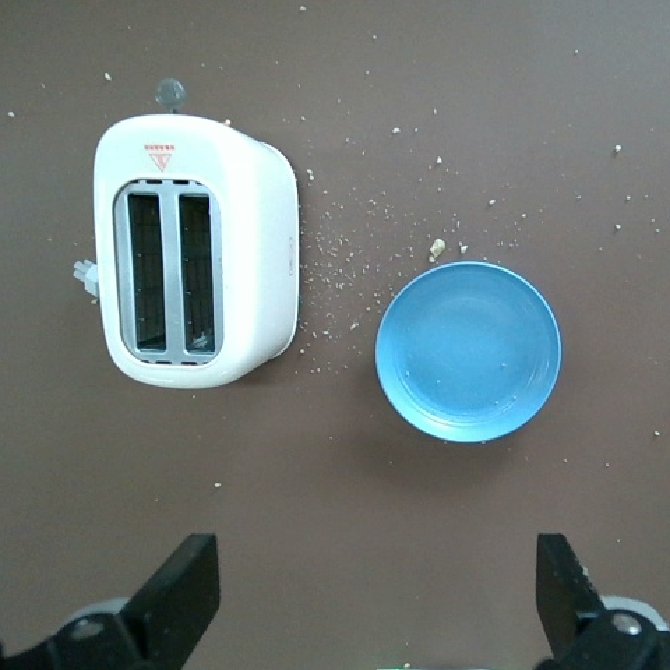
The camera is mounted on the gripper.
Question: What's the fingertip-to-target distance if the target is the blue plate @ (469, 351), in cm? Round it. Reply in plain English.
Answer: 44 cm away.

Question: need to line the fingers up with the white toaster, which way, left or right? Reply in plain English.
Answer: Easy: left.

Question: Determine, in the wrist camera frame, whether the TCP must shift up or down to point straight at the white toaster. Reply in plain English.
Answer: Head up to aim at the white toaster.

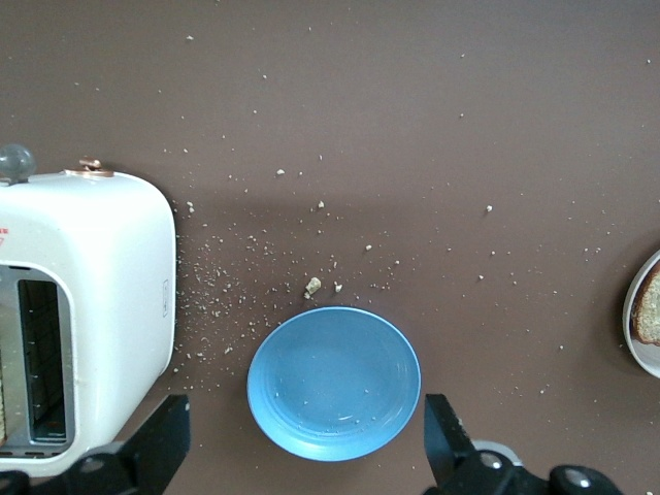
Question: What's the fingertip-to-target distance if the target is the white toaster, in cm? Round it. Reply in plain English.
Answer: 19 cm away.

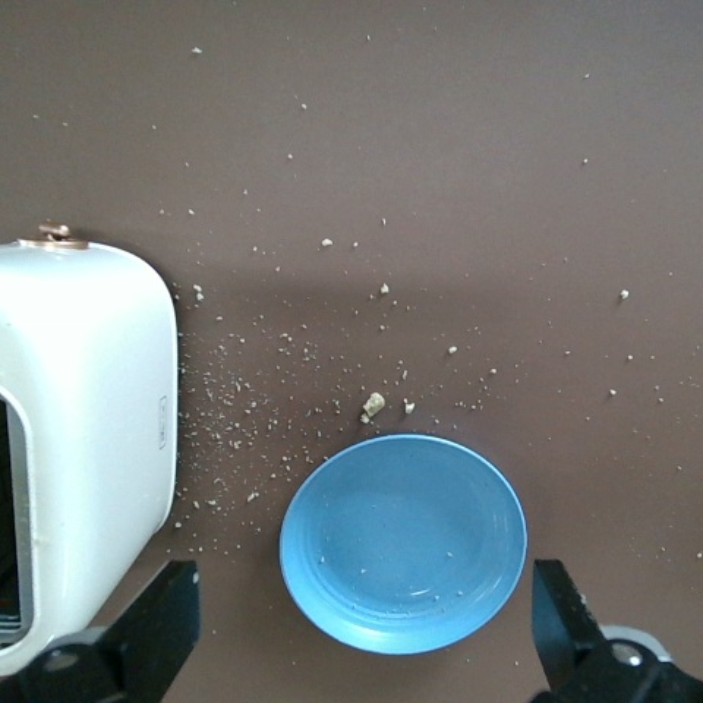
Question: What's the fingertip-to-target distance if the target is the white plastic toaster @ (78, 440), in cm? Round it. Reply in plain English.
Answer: 19 cm away.

